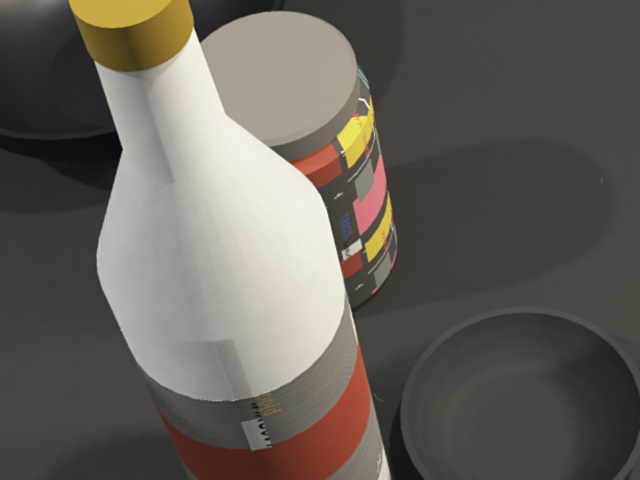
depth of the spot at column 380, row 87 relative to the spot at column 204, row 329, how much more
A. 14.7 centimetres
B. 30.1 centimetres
B
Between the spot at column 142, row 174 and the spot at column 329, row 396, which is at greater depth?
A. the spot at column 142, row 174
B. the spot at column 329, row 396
B
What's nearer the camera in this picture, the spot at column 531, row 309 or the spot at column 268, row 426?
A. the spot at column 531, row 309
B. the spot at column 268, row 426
B
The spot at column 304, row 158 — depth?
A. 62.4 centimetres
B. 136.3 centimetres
A
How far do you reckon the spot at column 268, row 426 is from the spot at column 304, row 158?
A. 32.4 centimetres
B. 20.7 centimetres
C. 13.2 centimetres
C
